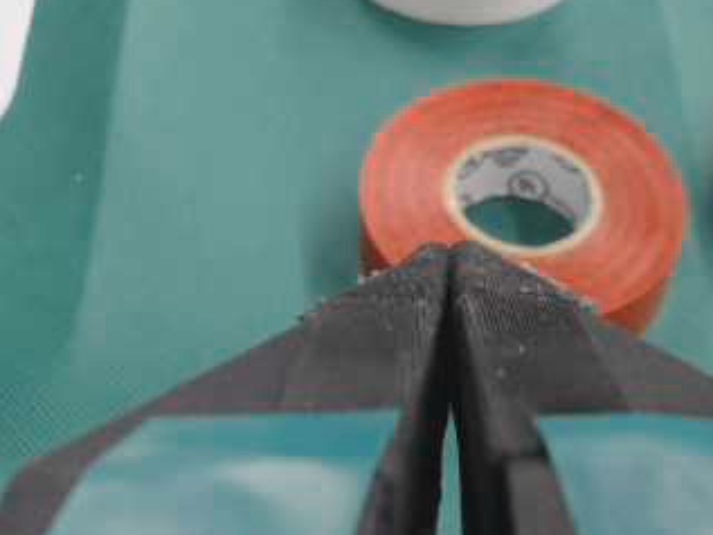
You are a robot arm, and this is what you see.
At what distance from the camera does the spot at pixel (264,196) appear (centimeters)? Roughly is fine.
32
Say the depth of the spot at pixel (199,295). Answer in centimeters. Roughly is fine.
31
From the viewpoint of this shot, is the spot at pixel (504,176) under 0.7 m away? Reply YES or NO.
YES
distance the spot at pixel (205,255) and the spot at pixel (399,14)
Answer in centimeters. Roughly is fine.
9
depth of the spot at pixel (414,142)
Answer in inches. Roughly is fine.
12
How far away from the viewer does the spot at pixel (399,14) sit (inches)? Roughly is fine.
14
